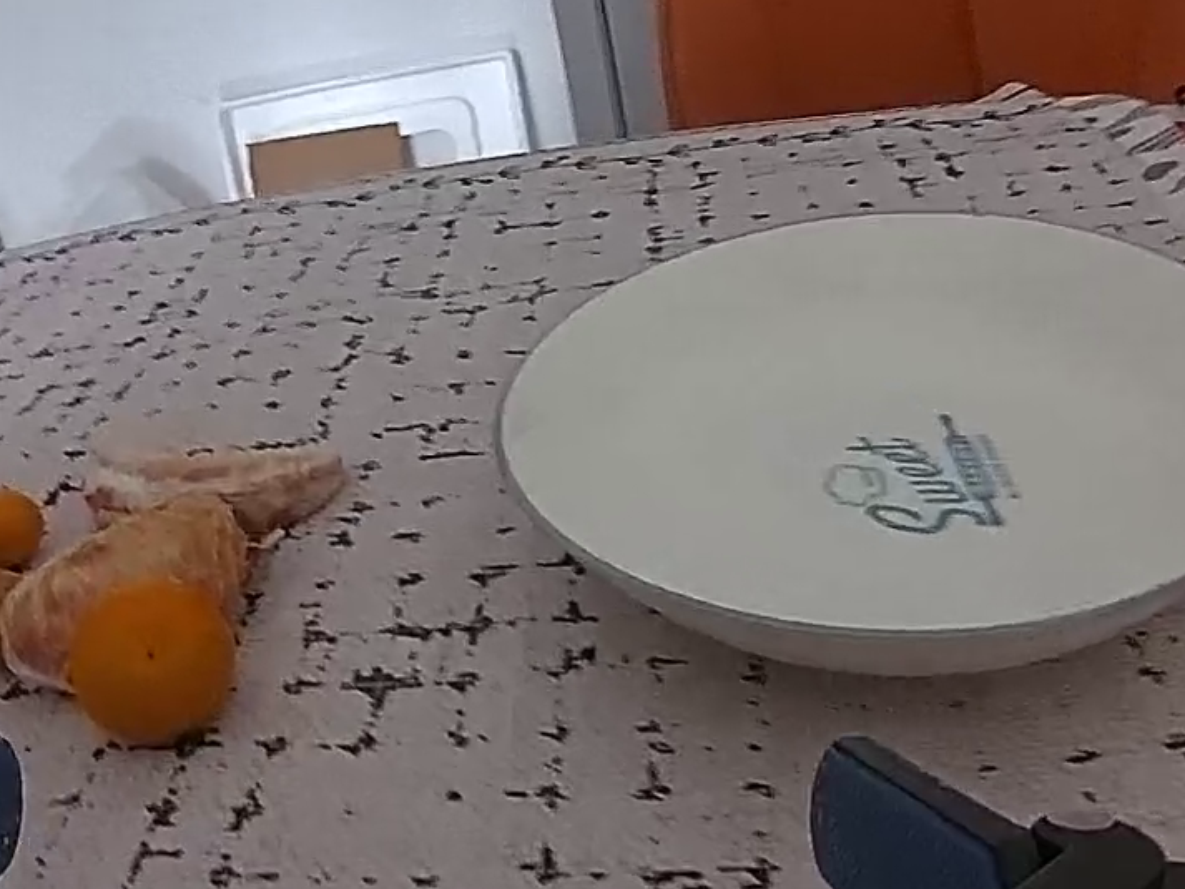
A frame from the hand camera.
how wide the orange at pixel (157,650) is? (in meters) Leave out the unit. Answer: 0.040
Estimate the camera's range to the yellowish fruit at pixel (0,522). (in meters) Leave out the unit. Answer: 0.364
Is the white plate nearer the camera than the orange at pixel (157,650), or is it the reverse? Answer: orange
Give me the direct distance from the orange at pixel (157,650) to the yellowish fruit at pixel (0,522). (in meters) Leave out the unit. Answer: 0.116
